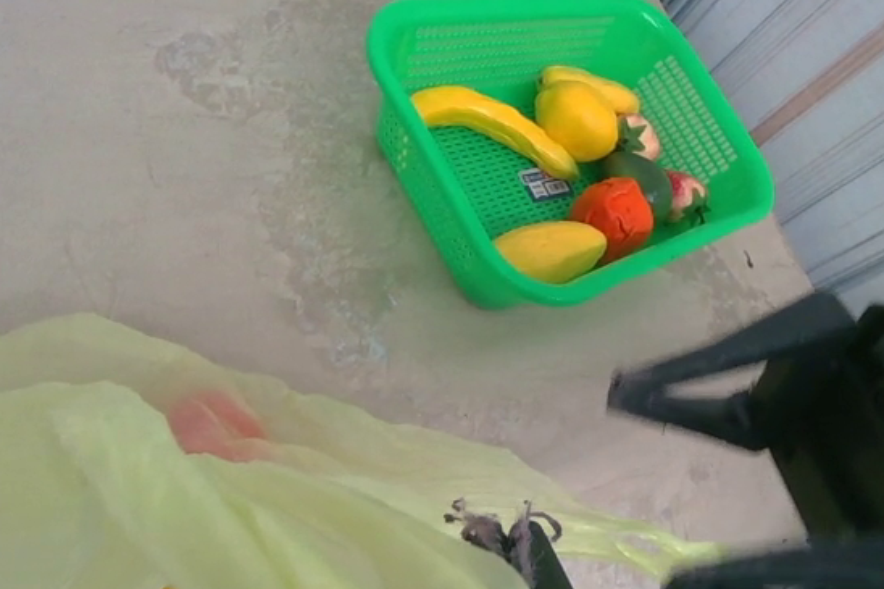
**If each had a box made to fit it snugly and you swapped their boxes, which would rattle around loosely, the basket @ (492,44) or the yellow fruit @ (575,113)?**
the yellow fruit

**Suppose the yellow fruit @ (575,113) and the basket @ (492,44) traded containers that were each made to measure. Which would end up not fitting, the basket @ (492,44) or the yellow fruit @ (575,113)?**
the basket

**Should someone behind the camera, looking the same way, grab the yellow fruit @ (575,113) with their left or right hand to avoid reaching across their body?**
right

